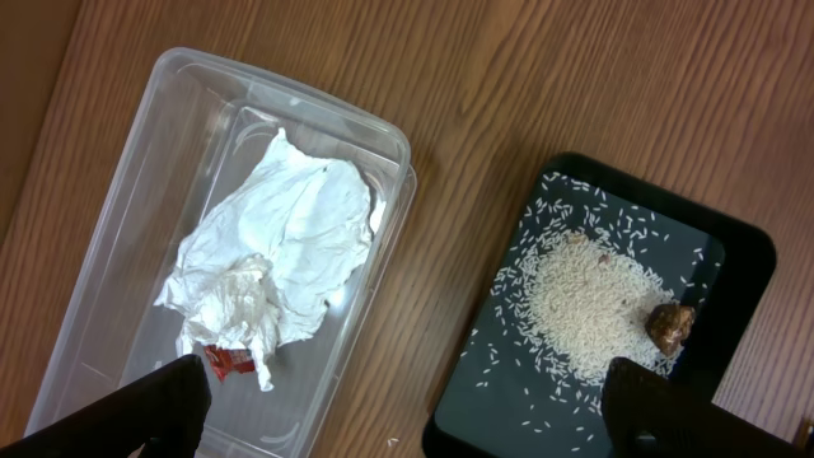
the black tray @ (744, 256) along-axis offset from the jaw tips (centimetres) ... 21.8
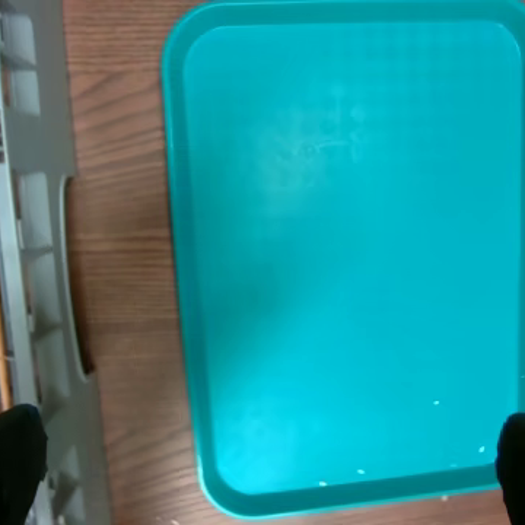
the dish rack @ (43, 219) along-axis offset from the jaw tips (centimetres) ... 21.4
